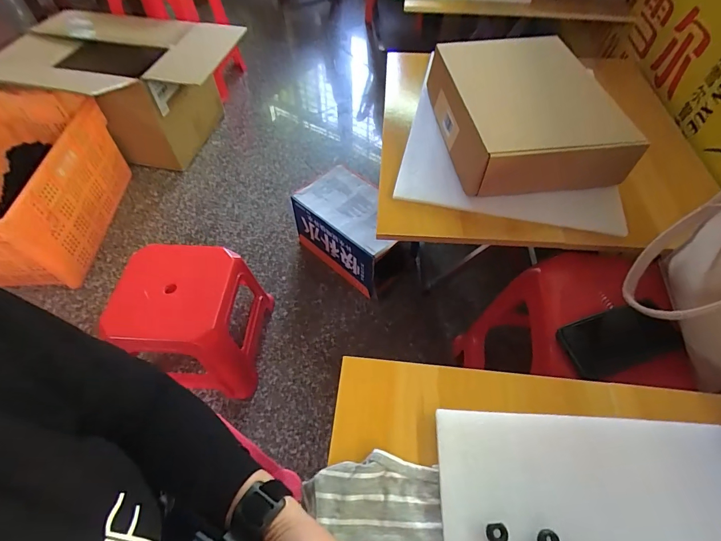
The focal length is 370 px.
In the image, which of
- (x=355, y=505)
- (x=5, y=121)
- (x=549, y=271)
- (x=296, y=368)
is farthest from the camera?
(x=5, y=121)

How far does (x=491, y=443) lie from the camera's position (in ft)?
1.21

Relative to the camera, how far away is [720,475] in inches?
13.84

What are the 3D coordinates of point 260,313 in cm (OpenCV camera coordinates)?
(-28.0, 12.0, 104.5)

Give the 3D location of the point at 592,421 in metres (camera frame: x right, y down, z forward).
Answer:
(0.235, 0.153, 0.378)

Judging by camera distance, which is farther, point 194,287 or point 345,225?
point 345,225

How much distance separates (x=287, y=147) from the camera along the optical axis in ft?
5.19

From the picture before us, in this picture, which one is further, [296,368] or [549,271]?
[296,368]

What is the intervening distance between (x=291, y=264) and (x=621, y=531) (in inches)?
40.29

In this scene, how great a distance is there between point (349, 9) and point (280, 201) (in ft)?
5.85

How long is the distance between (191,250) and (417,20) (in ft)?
6.49

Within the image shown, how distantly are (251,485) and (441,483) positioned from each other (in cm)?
17.7

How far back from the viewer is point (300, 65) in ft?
8.52

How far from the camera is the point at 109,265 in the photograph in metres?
1.22

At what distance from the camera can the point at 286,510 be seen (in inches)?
12.56

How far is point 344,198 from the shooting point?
110.6 centimetres

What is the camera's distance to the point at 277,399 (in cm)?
95.3

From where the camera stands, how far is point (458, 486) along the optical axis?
35.1 cm

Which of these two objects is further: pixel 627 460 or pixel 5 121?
pixel 5 121

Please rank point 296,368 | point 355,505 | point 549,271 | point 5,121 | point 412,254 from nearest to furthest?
1. point 355,505
2. point 549,271
3. point 296,368
4. point 412,254
5. point 5,121

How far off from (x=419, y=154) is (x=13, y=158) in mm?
1509

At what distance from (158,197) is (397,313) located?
39.44 inches

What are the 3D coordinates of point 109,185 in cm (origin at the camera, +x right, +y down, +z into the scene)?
(-88.1, -29.9, 131.1)
